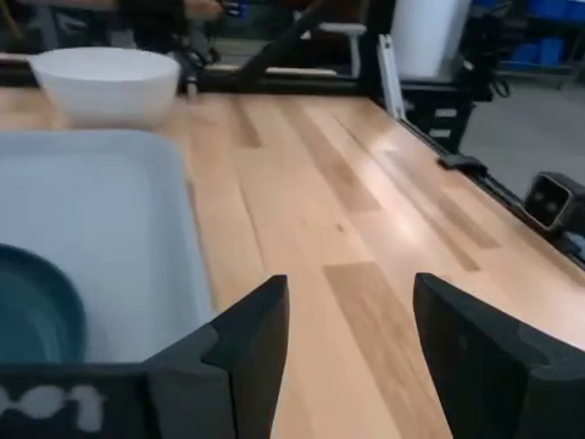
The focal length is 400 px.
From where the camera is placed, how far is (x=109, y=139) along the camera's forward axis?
433mm

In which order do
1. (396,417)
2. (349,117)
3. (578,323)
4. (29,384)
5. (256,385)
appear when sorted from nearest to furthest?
1. (29,384)
2. (256,385)
3. (396,417)
4. (578,323)
5. (349,117)

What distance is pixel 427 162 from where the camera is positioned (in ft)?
1.637

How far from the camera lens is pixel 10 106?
1.728 feet

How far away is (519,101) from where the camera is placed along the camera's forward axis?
417.4 centimetres

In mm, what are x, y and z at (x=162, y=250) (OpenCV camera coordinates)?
(-97, 24, 305)

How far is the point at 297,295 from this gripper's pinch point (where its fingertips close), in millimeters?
175

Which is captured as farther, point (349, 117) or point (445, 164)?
point (349, 117)

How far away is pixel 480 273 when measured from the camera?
12.47 inches

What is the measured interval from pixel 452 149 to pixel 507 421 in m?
0.844

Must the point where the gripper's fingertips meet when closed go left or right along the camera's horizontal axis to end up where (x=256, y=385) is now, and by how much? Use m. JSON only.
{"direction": "left", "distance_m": 0.024}

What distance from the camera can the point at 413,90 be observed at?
73.7 cm

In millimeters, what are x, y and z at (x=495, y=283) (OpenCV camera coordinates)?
(164, 52, 307)

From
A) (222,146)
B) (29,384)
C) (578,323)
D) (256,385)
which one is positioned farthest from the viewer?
(222,146)

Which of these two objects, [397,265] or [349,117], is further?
[349,117]

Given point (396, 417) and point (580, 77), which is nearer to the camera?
point (396, 417)

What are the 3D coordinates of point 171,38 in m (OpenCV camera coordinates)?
(-0.178, -0.268, 0.597)

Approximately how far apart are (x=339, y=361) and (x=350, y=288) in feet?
0.219

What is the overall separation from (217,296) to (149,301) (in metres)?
0.043

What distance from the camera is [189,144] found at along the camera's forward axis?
18.82 inches

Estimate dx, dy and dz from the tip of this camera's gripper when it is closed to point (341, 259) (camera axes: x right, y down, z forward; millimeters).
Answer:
(23, 12, 209)

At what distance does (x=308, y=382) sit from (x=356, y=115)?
49.9 cm

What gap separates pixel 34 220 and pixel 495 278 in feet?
1.226

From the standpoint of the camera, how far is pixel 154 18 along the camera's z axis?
0.568 m

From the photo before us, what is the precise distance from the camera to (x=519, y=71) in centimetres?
456.5

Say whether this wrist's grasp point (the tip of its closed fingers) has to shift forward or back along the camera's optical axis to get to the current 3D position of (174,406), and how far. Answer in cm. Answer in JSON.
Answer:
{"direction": "back", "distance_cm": 6.9}

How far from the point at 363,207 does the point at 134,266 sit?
214mm
